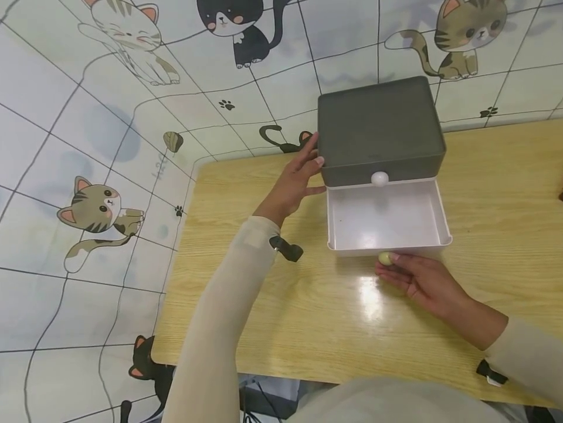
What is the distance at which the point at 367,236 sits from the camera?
537mm

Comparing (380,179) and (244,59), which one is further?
(244,59)

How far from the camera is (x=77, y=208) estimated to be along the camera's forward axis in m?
0.495

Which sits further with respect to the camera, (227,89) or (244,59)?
(227,89)

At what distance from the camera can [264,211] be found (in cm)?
46.7

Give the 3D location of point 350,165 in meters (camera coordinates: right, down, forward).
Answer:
(0.118, -0.088, 0.477)

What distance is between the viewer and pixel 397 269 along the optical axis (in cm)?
48.2

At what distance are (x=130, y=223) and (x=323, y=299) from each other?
441mm

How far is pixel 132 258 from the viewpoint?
604 mm

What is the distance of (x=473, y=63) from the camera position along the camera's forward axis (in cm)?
52.5

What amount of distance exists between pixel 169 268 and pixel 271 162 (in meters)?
0.410

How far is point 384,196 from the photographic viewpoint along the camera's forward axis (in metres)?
0.549

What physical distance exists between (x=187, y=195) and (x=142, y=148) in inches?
7.95

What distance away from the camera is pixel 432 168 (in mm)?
456

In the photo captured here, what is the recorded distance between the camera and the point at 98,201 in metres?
0.532

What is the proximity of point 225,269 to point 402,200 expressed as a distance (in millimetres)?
358

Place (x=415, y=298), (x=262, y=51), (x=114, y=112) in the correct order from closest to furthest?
(x=415, y=298), (x=262, y=51), (x=114, y=112)

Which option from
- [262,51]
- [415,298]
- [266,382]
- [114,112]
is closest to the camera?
[415,298]

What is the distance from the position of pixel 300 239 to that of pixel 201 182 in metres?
0.376

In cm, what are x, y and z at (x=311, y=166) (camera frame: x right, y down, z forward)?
(5.1, -8.4, 46.3)

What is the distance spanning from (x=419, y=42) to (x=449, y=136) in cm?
26.0

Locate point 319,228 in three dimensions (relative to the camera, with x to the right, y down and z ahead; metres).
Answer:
(0.089, 0.043, 0.655)
